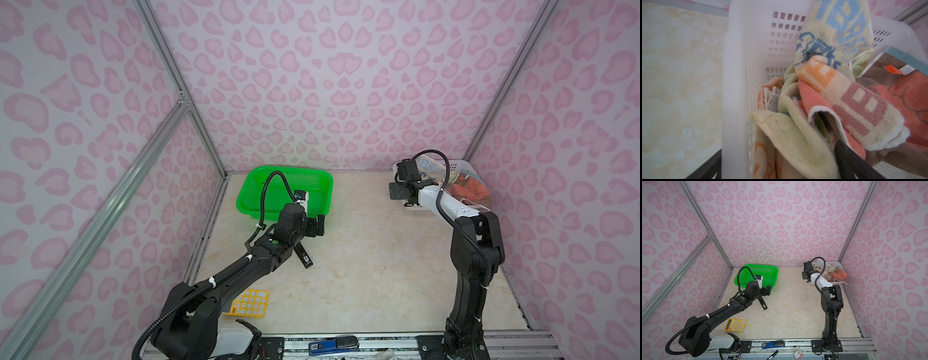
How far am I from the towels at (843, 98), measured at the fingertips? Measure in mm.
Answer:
73mm
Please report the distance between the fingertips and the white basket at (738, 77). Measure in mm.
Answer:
72mm
